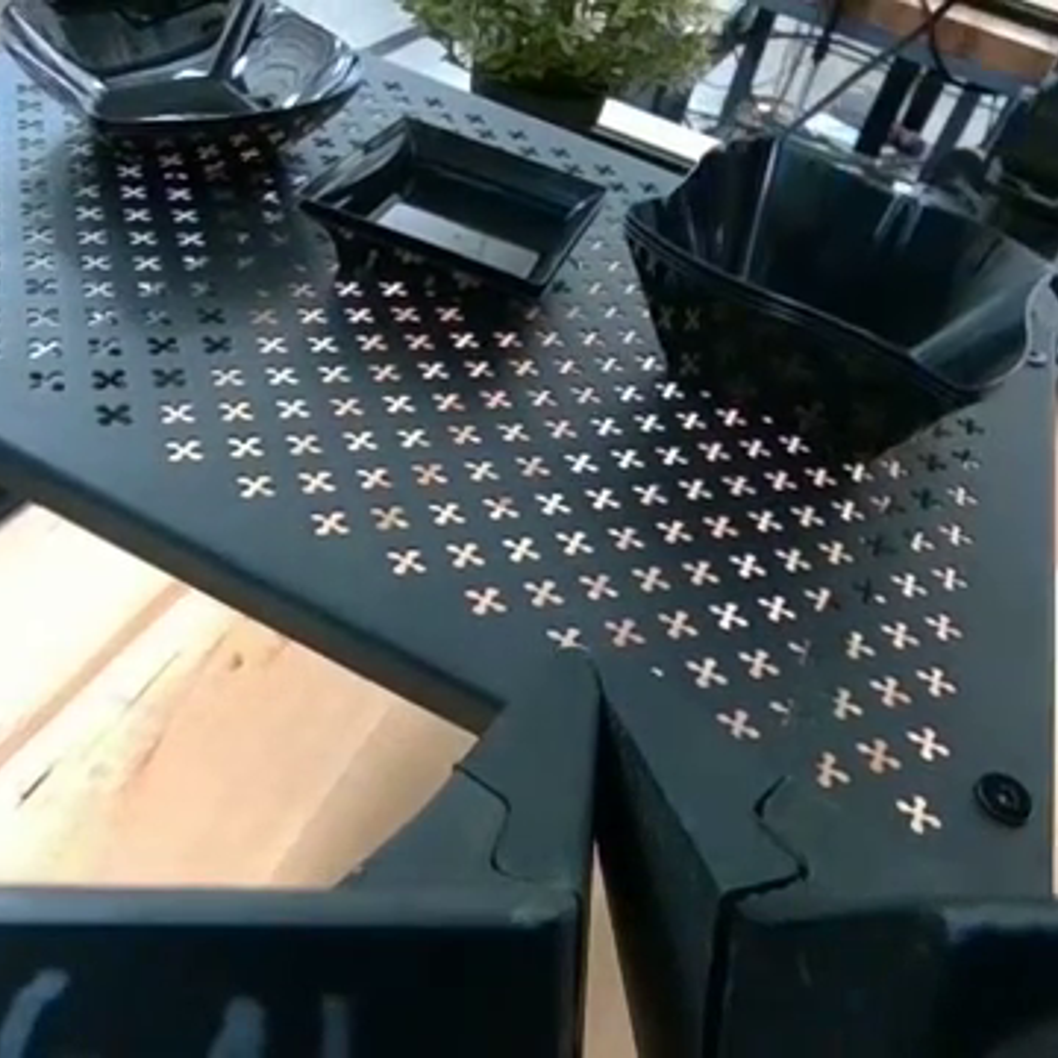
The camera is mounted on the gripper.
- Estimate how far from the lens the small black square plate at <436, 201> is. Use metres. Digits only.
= 0.251
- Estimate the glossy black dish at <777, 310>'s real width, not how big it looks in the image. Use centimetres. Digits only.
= 8.6
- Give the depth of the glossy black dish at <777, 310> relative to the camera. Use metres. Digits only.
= 0.192
